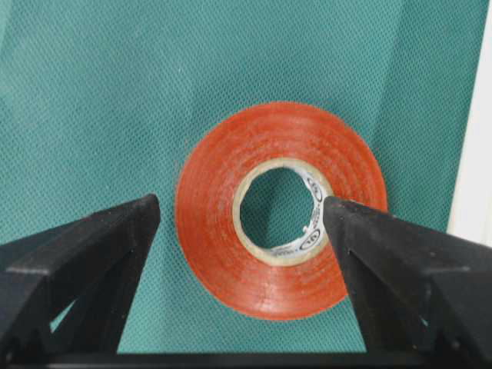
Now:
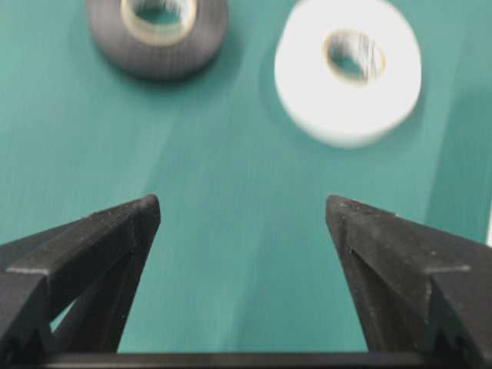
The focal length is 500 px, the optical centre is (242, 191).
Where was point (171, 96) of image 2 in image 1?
out of view
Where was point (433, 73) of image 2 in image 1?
out of view
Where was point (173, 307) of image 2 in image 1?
[100, 58]
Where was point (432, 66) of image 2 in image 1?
out of view
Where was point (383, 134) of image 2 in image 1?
out of view
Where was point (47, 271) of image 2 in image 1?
on the gripper
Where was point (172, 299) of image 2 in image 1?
[97, 48]
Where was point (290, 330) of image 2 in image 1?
[254, 68]
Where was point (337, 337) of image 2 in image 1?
[313, 69]
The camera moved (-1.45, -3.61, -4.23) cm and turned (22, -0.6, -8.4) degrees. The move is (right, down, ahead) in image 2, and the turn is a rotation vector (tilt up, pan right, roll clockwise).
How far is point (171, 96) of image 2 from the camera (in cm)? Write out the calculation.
In image 1: out of view, so can't triangulate
Estimated depth ≈ 25.6 cm
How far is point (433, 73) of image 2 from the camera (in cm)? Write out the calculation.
In image 1: out of view, so can't triangulate
Estimated depth ≈ 29.2 cm
